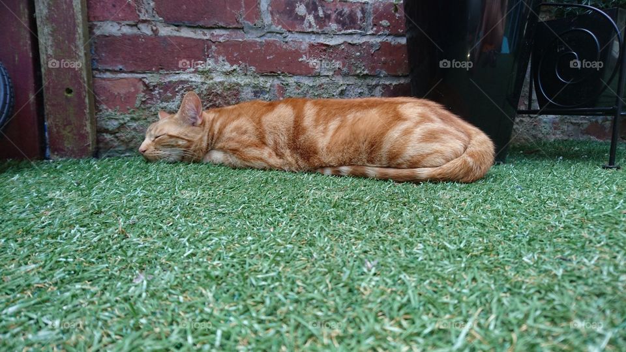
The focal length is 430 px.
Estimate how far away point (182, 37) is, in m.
0.74
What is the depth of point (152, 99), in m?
0.74
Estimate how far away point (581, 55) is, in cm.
67.5
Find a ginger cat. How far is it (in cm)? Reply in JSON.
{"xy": [327, 139], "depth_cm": 65.5}
